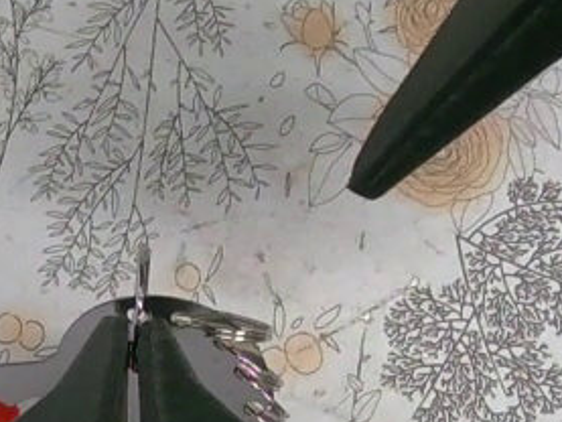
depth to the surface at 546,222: 25.5 cm.
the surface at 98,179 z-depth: 24.5 cm.
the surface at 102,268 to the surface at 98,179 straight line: 2.8 cm.
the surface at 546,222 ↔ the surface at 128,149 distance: 13.0 cm.
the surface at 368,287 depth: 24.7 cm.
